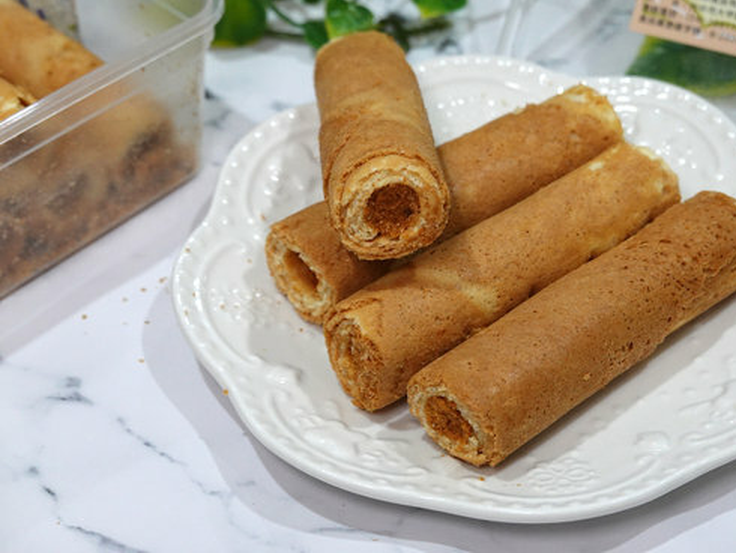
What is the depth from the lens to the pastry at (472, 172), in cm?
59.1
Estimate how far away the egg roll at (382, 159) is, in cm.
56.4
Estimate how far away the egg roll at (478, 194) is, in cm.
59.1
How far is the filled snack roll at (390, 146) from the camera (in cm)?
56.4
